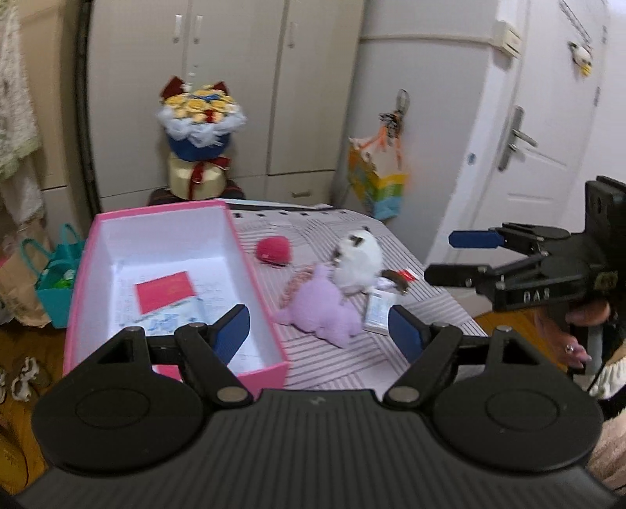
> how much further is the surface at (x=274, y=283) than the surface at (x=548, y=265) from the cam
approximately 0.304 m
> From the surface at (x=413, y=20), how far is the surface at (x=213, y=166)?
approximately 0.875 m
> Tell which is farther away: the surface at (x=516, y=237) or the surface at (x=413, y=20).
the surface at (x=413, y=20)
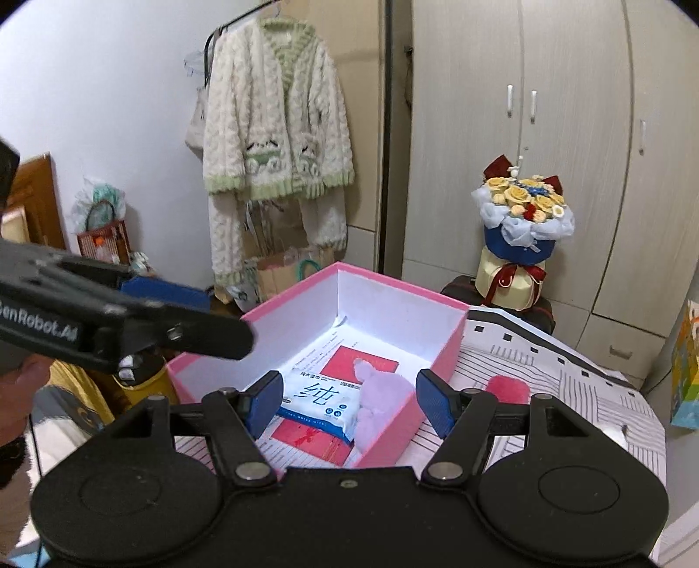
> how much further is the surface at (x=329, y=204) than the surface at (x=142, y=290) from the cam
approximately 1.111 m
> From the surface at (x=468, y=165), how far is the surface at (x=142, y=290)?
approximately 0.983 m
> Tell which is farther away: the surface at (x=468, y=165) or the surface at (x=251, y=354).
the surface at (x=468, y=165)
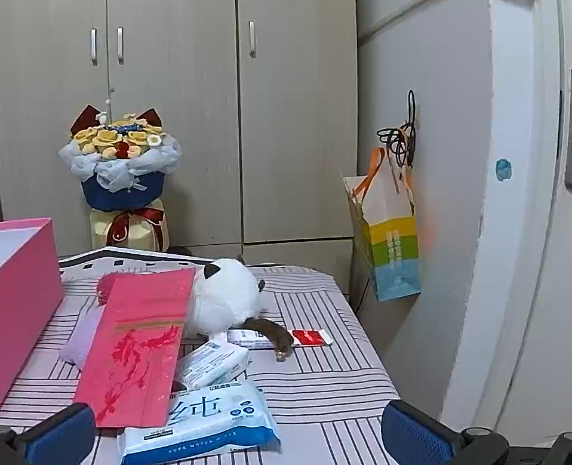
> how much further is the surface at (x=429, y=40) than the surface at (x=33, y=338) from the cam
approximately 0.446 m
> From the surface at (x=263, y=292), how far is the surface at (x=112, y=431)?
approximately 0.319 m
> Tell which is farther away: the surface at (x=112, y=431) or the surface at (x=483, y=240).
the surface at (x=483, y=240)
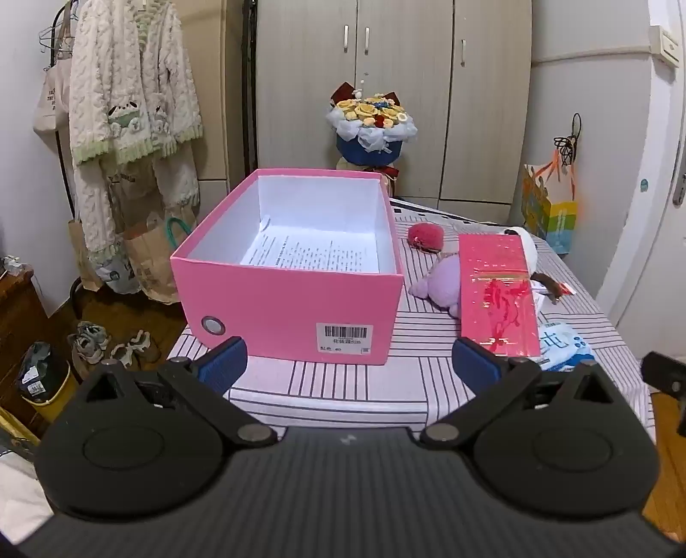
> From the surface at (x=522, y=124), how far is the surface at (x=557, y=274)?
approximately 0.888 m
